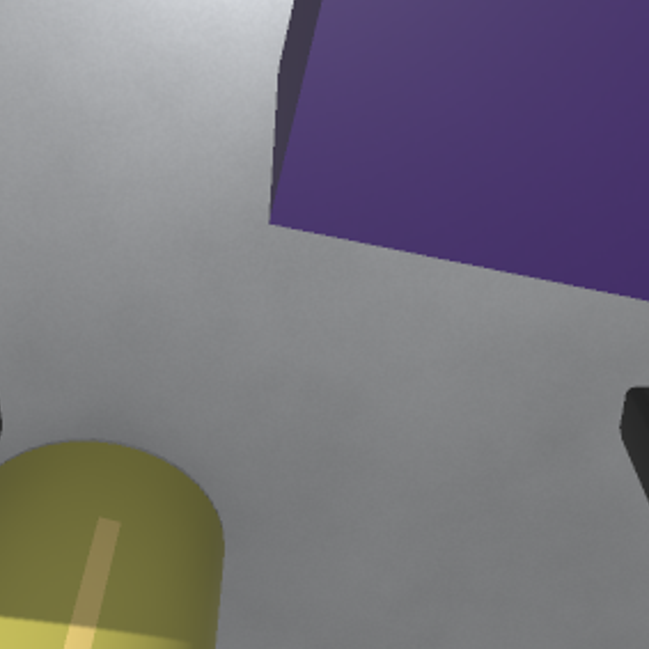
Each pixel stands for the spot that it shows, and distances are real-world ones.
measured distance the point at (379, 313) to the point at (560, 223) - 78 mm
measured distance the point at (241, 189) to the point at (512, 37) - 80 mm
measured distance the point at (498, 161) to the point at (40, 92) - 89 mm
